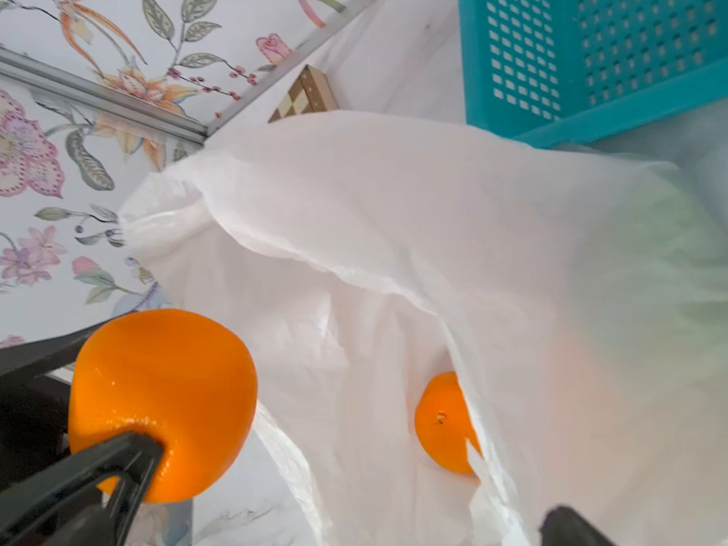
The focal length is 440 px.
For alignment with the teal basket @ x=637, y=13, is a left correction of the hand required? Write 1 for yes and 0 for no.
0

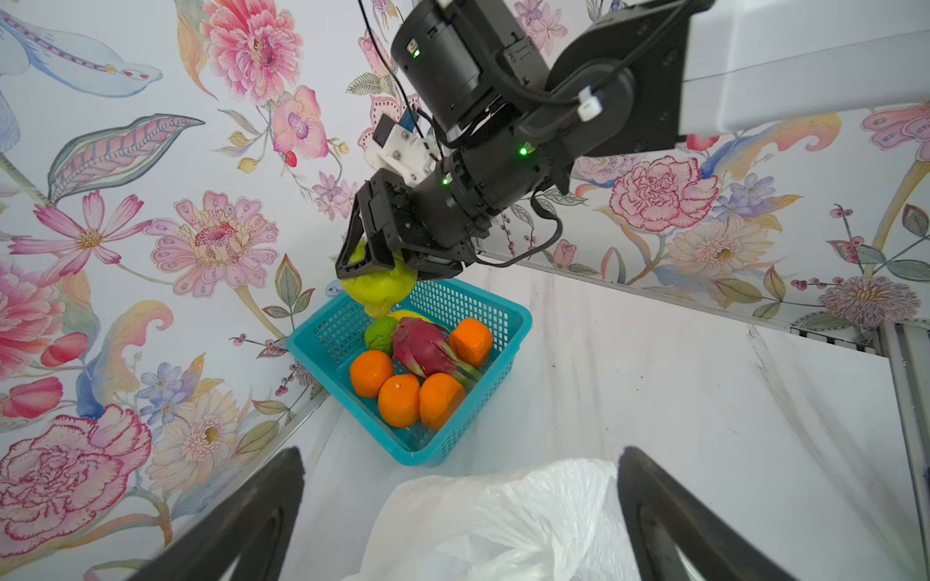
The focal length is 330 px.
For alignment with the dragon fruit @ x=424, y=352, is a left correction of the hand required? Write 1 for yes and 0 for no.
1

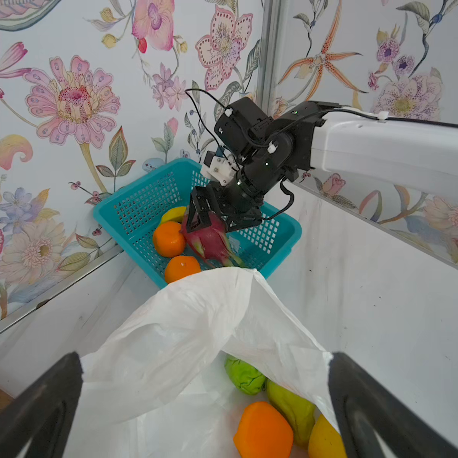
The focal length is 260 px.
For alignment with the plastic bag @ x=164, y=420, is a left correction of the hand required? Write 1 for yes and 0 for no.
1

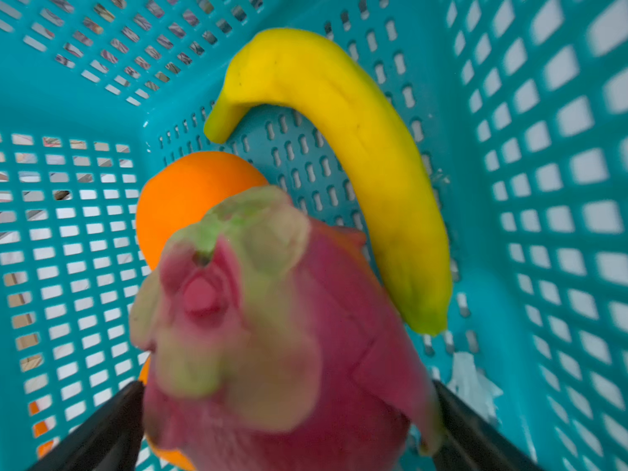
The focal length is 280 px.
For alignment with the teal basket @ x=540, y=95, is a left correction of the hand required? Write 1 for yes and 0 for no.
0

